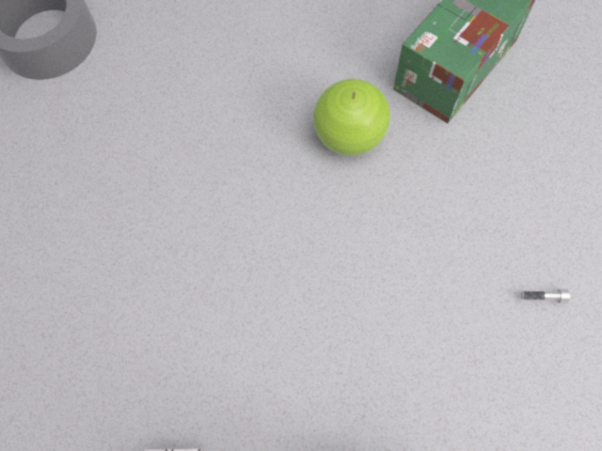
Give an estimate of the distance between the bolt near (547, 295) and the spot at pixel (36, 65). (Unit: centimeters) Number only. 54
Looking at this photo, what's the depth of the box near (457, 52), in centimeters? Number only. 58
Distance from the spot at pixel (460, 303) to the box near (457, 52), in centimeters? Number only. 22
Camera-to-spot at pixel (460, 303) range, in centimeters? Number only. 57
I need to know if the spot at pixel (7, 59) is closer than 40 cm to the camera. Return a boolean. False
Estimate the distance between the camera and the bolt near (547, 295). (Unit: centimeters) Number only. 56
I need to know which of the spot at pixel (36, 65) and the spot at pixel (176, 387) is farther from the camera. spot at pixel (36, 65)
